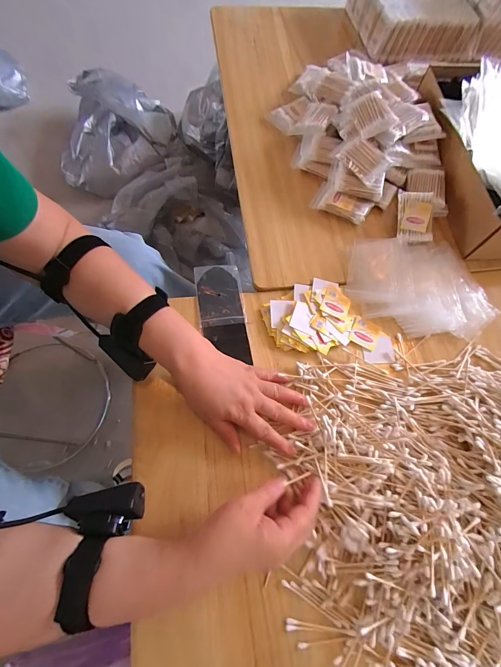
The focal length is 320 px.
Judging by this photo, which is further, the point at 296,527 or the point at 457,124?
the point at 457,124

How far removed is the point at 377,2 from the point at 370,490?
0.96 m

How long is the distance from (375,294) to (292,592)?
1.251 feet

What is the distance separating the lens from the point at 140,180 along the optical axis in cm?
105.6

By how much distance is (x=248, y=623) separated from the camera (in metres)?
0.32

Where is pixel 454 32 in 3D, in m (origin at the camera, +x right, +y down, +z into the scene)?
(0.444, -0.656, 0.691)

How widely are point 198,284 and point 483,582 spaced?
0.47 metres

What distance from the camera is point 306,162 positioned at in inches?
21.79

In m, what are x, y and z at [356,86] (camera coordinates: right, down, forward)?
(0.191, -0.446, 0.573)

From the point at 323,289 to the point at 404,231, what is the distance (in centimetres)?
17.1

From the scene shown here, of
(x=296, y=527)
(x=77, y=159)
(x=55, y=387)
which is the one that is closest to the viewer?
(x=296, y=527)

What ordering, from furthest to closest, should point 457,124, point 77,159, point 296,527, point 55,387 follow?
point 77,159, point 55,387, point 457,124, point 296,527

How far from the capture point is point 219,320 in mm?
447

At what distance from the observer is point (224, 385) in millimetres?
359

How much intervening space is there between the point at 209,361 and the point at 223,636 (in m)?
0.28

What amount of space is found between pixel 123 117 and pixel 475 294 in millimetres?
1333

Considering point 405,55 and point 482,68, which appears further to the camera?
point 405,55

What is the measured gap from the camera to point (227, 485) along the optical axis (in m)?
0.37

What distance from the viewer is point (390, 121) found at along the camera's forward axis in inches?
19.63

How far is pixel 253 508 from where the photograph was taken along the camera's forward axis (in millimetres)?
296

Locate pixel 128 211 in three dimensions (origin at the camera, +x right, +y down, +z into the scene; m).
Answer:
(-0.353, -0.351, 0.916)

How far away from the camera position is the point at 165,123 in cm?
127.0

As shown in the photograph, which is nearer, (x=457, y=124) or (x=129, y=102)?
(x=457, y=124)
